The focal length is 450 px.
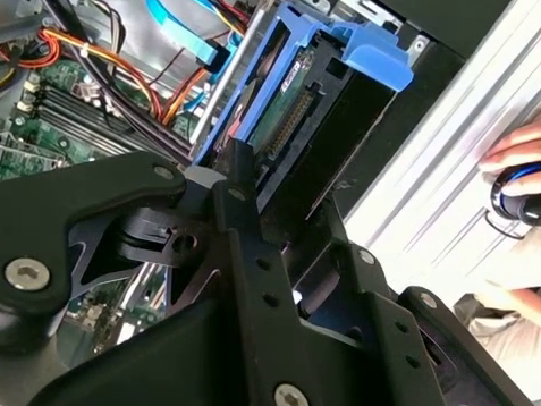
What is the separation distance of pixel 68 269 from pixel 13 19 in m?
0.319

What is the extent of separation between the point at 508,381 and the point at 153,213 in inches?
3.43

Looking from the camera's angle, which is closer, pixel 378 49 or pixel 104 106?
pixel 378 49

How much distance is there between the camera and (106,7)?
1.100 feet

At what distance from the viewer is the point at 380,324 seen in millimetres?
92

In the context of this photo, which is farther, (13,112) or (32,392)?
(13,112)

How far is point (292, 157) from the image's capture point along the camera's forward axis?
0.132m

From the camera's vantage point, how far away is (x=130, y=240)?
0.337ft

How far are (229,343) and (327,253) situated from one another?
0.061m

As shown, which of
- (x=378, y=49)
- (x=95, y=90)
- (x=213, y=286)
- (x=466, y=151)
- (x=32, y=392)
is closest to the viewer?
(x=32, y=392)

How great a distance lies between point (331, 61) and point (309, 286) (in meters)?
0.065

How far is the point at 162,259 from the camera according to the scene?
0.108 metres

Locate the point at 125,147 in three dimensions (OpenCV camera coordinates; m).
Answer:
(-0.136, -0.052, 0.413)

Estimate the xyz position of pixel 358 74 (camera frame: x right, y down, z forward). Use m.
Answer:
(0.024, -0.035, 0.123)

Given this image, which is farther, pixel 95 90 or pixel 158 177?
pixel 95 90

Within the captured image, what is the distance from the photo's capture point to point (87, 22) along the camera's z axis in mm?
376

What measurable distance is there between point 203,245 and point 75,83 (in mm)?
333

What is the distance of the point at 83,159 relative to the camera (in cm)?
42.0

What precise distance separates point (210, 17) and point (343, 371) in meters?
0.361

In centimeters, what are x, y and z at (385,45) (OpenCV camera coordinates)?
(3.1, -4.2, 12.4)

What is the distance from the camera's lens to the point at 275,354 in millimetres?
70

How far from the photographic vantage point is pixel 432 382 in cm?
8.3

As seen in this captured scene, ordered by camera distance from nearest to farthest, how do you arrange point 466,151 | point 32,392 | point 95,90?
point 32,392, point 95,90, point 466,151
